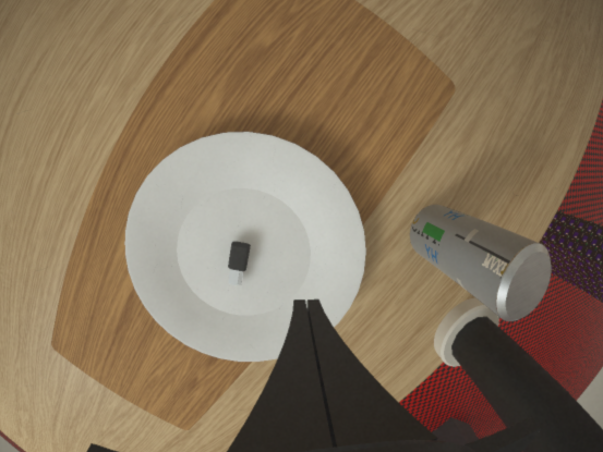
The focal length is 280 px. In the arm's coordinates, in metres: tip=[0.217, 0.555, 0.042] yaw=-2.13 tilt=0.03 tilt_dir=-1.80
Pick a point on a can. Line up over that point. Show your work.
Can: at (483, 259)
Going straight down, the gripper lands at: (291, 240)
Offset right in the image ≈ 0.113 m
Offset up in the image ≈ 0.016 m, ignoring height (the point only appears below the landing spot because of the viewpoint)
Image right, in the arm's axes = (cos(yaw), sin(yaw)) = (cos(-2.13), sin(-2.13)) = (-0.531, -0.848)
Image up, in the arm's axes = (-sin(yaw), cos(yaw)) = (0.848, -0.531)
Move = offset right × image right + offset up × image up = 0.113 × (-0.531, -0.848) + 0.016 × (0.848, -0.531) = (-0.046, -0.104) m
Goal = tip + move = (0.217, 0.555) + (-0.046, -0.104) = (0.171, 0.451) m
Distance to move = √((-0.046)² + (-0.104)²) = 0.114 m
Lined up before moving (within 0.02 m)? 0.114 ≥ 0.02, so no
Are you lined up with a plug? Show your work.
Plug: at (238, 261)
Going straight down, the gripper lands at: (291, 240)
Offset right in the image ≈ -0.046 m
Offset up in the image ≈ -0.015 m
Image right, in the arm's axes = (cos(yaw), sin(yaw)) = (cos(-2.13), sin(-2.13)) = (-0.531, -0.848)
Image up, in the arm's axes = (-sin(yaw), cos(yaw)) = (0.848, -0.531)
Move = offset right × image right + offset up × image up = -0.046 × (-0.531, -0.848) + (-0.015) × (0.848, -0.531) = (0.012, 0.047) m
Goal = tip + move = (0.217, 0.555) + (0.012, 0.047) = (0.229, 0.602) m
Distance to move = √(0.012² + 0.047²) = 0.049 m
Lined up (within 0.02 m)? 0.049 ≥ 0.02, so no
